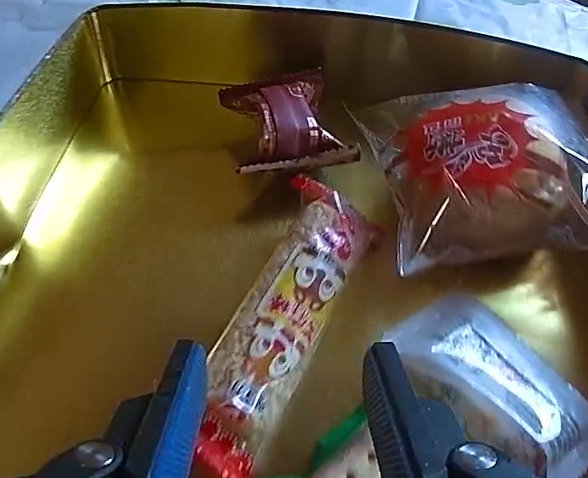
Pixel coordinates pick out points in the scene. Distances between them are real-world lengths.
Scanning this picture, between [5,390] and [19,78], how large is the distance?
0.689 feet

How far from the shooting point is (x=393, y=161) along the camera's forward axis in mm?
207

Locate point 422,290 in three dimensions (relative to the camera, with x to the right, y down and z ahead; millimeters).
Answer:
(53, 22, 212)

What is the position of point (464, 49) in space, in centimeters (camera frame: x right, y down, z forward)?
(8.7, -9.5, 24.2)

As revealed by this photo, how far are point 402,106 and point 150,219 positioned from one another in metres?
0.124

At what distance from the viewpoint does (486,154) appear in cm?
18.5

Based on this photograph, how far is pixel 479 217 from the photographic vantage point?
18.8 centimetres

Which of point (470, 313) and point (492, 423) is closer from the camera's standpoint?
point (492, 423)

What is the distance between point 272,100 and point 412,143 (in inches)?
2.55

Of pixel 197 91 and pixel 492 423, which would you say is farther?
pixel 197 91

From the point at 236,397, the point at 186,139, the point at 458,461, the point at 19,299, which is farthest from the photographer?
the point at 186,139

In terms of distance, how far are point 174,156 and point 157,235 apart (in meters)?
0.048

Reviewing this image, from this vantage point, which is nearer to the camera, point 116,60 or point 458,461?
point 458,461

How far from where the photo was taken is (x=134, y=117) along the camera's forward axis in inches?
10.54

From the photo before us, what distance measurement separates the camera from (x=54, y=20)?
0.333 metres

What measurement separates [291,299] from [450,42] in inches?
6.22

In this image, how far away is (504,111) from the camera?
19.4cm

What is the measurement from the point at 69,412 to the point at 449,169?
0.166 meters

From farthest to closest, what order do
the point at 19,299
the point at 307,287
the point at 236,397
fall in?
the point at 19,299, the point at 307,287, the point at 236,397

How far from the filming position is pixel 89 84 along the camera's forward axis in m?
0.263

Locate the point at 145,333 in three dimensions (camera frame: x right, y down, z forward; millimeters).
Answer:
(-57, 37, 196)

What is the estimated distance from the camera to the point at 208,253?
219mm

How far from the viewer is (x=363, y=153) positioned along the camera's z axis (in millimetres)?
255
